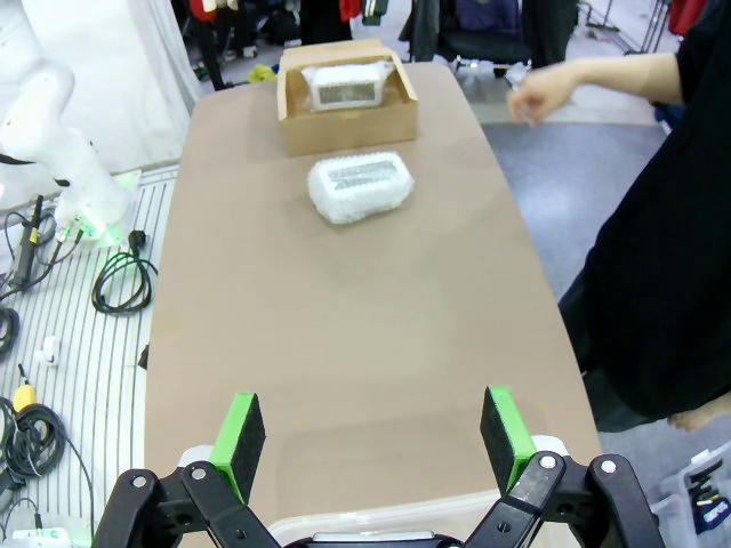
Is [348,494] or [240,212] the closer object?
[348,494]

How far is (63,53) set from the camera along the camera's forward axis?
1.264 metres

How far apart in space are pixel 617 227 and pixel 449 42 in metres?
1.727

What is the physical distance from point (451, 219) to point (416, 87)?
38.2 cm

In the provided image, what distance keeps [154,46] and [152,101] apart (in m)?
0.267

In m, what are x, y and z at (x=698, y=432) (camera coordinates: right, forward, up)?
(1.368, 1.237, -0.616)

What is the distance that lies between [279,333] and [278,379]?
0.066 m

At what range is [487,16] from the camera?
6.370 ft

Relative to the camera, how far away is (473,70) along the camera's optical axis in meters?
2.456

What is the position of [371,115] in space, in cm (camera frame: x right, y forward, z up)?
(1.0, 68.0, 28.7)

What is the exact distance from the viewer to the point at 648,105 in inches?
91.62

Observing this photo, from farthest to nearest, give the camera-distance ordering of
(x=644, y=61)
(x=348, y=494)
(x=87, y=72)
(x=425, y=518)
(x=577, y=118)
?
(x=577, y=118)
(x=87, y=72)
(x=644, y=61)
(x=348, y=494)
(x=425, y=518)

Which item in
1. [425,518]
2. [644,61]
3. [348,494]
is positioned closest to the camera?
[425,518]

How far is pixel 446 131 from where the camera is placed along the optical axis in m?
0.755

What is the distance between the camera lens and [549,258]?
168.9 cm

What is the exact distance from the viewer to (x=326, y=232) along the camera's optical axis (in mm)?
644

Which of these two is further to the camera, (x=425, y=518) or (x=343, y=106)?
(x=343, y=106)

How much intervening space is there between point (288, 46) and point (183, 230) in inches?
99.60

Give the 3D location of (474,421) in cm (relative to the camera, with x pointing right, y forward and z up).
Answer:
(13.4, 48.3, -17.2)

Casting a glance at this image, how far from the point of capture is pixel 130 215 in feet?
2.858

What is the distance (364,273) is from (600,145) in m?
2.163

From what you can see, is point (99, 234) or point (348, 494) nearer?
point (348, 494)

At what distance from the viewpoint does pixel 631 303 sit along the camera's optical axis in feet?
1.813
